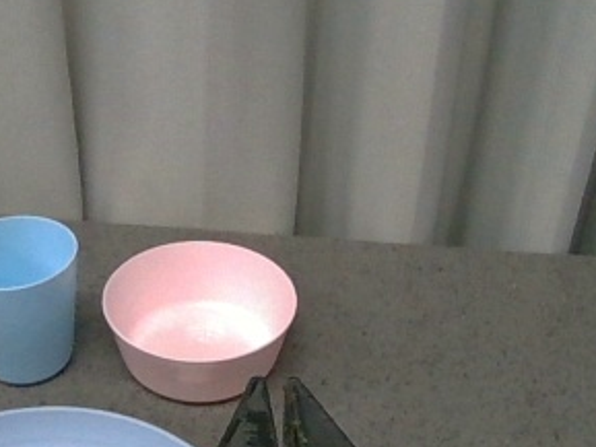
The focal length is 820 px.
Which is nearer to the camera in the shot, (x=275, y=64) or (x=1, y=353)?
(x=1, y=353)

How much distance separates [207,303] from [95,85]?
189 mm

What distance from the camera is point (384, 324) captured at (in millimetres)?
572

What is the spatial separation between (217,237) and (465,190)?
0.206 m

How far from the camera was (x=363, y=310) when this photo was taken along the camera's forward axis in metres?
0.584

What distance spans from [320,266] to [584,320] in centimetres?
18.4

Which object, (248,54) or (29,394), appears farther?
(248,54)

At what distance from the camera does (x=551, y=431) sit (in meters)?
0.497

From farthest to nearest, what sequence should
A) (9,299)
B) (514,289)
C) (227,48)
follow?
(514,289) > (227,48) > (9,299)

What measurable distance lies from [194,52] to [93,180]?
0.148m

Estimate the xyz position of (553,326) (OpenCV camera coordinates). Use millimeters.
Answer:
(171, 70, 585)

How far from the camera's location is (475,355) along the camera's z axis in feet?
1.810

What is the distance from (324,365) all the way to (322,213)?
0.179 metres

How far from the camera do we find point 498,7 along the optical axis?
613 mm

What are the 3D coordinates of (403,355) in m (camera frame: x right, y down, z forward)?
(0.066, 0.085, 0.546)

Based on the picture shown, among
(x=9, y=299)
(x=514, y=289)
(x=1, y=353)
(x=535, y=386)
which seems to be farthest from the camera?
(x=514, y=289)

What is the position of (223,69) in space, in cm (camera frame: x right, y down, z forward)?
(-5.3, -10.9, 57.7)

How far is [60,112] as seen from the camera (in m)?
0.606

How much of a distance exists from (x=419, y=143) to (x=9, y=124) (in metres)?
0.309

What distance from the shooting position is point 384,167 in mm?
639

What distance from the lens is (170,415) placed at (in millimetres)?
482

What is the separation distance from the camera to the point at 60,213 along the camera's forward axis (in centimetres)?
65.6

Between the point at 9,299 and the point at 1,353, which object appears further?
the point at 1,353
